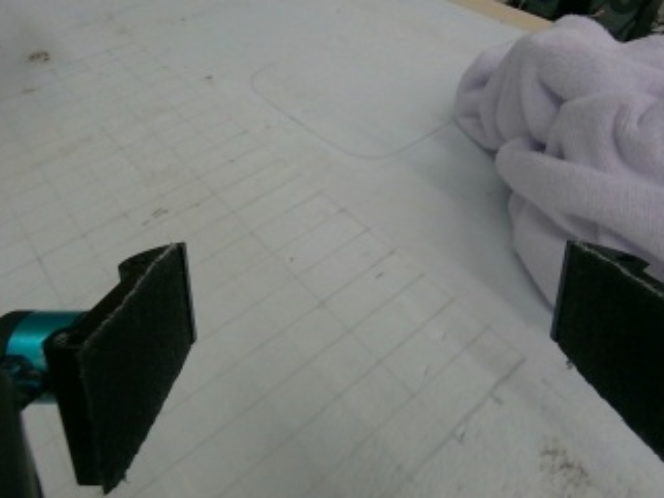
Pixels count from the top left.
- Does the towel near (633, 156) fall at a range of less than 2.8 inches from the camera?
- no
- Does the spot at (148, 206) fall at a range of less than 14 inches from the camera?
- yes
- Does the spot at (432, 113) fall at a range of less than 8 inches from the camera?
- no
- Does the spot at (474, 146) fall at a range of less than 20 inches from the camera?
- yes
